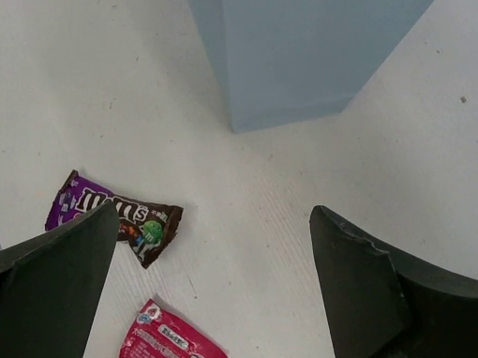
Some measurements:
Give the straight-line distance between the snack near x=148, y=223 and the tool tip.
around 18.7 centimeters
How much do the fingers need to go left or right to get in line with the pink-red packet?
left: 5.0 centimeters
